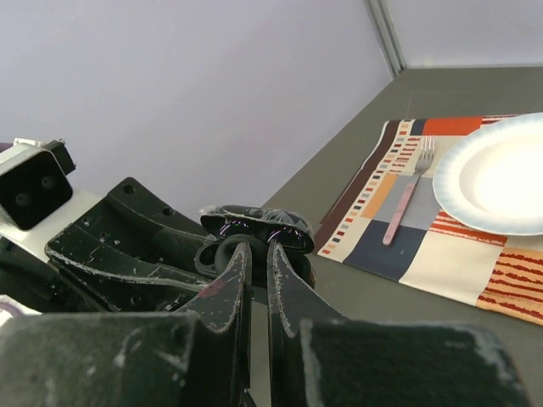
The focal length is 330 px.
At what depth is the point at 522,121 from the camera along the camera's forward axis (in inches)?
17.73

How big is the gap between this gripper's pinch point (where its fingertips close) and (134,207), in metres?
0.11

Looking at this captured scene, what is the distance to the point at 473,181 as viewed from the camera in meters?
0.45

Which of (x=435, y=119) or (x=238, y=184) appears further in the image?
(x=238, y=184)

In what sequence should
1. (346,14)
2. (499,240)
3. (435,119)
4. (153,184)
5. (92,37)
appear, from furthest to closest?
(346,14) > (153,184) > (435,119) > (92,37) > (499,240)

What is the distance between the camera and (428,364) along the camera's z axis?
31mm

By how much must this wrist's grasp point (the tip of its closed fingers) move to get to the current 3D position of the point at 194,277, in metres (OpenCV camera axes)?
(-0.038, 0.018, 0.030)

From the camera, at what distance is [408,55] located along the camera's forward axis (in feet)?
2.60

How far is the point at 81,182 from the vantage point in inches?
23.20

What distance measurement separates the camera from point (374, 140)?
669mm

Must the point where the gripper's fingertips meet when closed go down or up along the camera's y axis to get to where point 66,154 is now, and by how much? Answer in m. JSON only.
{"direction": "up", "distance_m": 0.056}

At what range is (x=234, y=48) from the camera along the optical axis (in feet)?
2.10

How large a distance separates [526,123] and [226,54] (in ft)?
1.66

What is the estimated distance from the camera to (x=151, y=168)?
25.16 inches

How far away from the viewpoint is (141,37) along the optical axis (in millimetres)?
561

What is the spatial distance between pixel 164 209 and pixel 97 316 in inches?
7.82

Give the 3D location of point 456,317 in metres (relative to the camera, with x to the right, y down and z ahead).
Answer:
(0.206, 0.124, 0.367)

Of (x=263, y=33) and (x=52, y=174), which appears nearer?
(x=52, y=174)

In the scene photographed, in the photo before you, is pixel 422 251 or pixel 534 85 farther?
pixel 534 85

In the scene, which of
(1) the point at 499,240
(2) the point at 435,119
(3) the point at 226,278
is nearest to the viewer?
(3) the point at 226,278

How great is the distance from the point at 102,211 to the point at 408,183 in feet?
1.50

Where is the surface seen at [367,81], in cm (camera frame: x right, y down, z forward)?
(23.7, -30.6, 81.4)

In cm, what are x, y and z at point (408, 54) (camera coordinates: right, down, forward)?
(33.0, -36.4, 79.2)

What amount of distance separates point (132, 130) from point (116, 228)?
17.18 inches

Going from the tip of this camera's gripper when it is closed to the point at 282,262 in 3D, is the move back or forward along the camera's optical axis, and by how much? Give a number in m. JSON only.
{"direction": "back", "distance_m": 0.032}

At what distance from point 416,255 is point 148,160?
0.49m

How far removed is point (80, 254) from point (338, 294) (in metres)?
0.36
